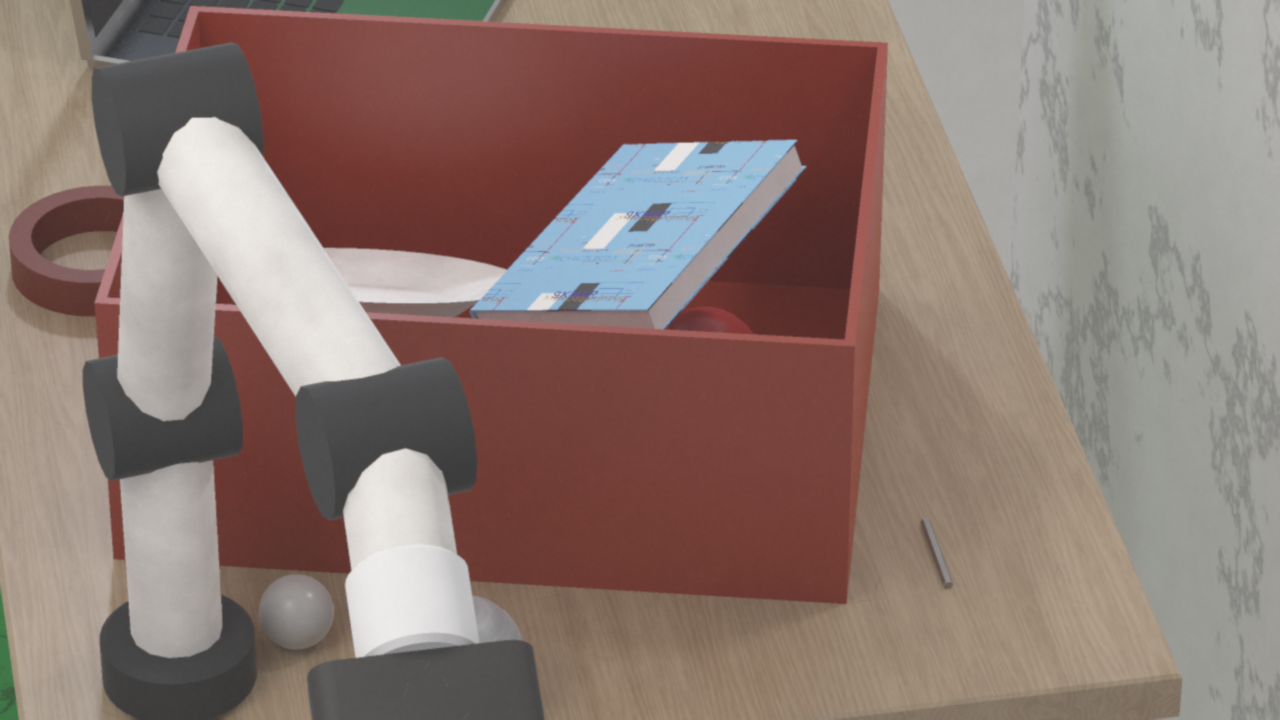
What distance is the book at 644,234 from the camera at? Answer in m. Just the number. 2.78
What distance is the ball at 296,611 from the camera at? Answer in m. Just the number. 2.70
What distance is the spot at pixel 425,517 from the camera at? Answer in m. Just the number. 2.28
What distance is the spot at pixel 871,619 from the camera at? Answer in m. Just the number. 2.75
